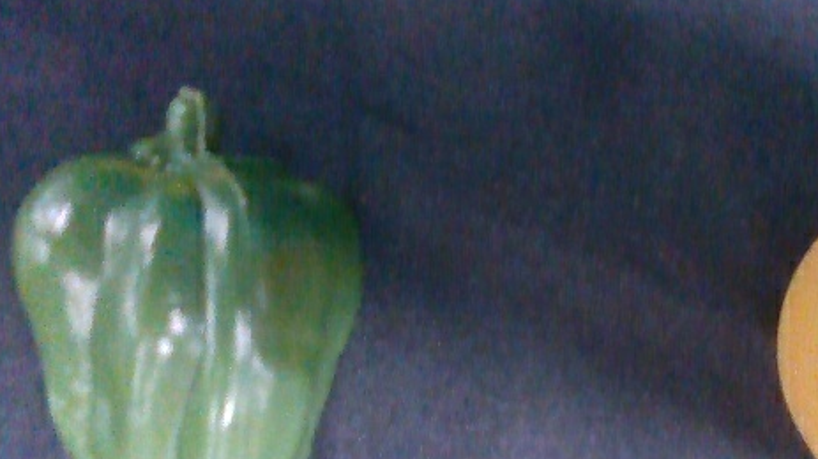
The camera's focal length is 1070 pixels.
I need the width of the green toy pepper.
Around 5.2 centimeters across.

